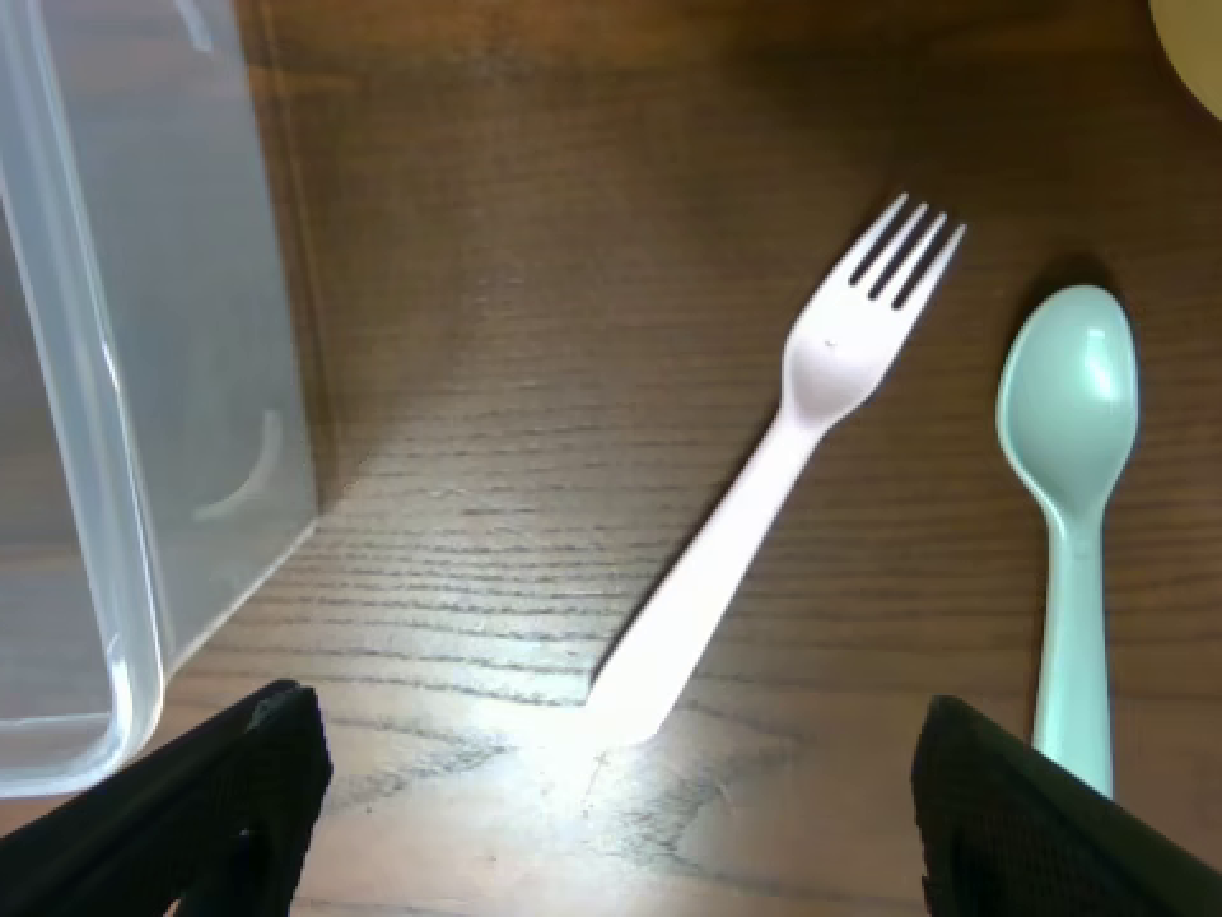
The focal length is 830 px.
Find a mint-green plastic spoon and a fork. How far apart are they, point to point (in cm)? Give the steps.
Mint-green plastic spoon: at (1065, 408), depth ≈ 19.9 cm
Fork: at (856, 319), depth ≈ 20.3 cm
Gap across the image ≈ 5.4 cm
Depth gap = 20.3 - 19.9 = 0.4 cm
Straight-line distance = √(gap across the image² + depth gap²) = √(5.4² + 0.4²) = 5.4 cm
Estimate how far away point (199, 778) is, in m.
0.073
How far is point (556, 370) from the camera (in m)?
0.215
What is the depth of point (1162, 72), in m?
0.189
